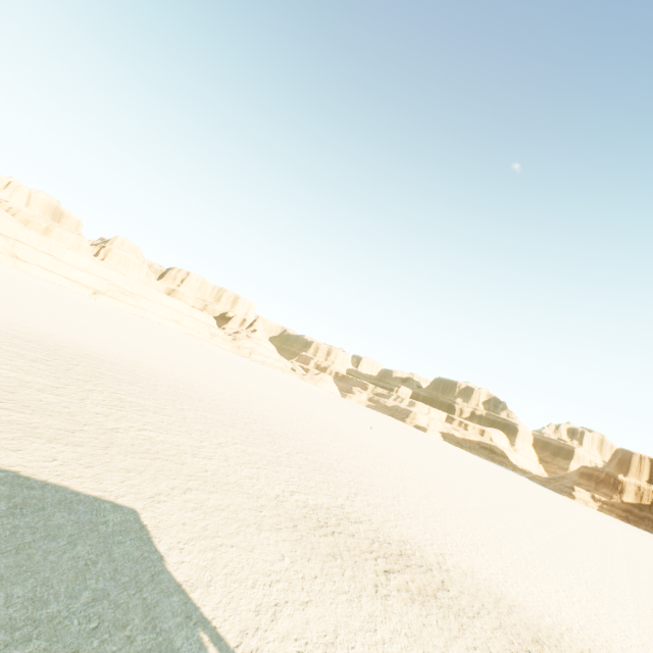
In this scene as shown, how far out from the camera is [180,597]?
4.81 meters

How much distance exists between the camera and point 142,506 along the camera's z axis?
21.6 feet

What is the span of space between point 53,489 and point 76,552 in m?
1.78

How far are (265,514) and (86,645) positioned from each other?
499cm

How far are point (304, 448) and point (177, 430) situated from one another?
7.32 m

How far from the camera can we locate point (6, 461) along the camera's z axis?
621 cm

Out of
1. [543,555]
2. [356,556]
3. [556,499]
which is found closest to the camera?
[356,556]

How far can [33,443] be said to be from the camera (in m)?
7.19

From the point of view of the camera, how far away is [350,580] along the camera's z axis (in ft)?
23.1

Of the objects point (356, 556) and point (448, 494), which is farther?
point (448, 494)

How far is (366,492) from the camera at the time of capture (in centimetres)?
1400

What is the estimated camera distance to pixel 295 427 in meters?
22.2

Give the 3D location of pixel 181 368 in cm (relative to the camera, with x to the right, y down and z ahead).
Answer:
(-1186, 345, 2664)

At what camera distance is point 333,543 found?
27.4ft

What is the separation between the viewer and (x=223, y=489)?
28.8 feet

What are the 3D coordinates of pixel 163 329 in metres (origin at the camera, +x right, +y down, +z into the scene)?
(-35.33, 0.55, 70.88)

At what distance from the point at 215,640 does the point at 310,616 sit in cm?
180

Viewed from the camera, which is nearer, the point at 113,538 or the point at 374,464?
the point at 113,538

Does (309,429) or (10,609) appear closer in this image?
(10,609)

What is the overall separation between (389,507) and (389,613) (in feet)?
23.1

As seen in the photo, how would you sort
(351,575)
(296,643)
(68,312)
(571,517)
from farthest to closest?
(571,517) → (68,312) → (351,575) → (296,643)

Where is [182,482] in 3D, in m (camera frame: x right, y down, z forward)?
(-3.64, 3.92, 8.23)

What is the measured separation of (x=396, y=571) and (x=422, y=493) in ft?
36.5
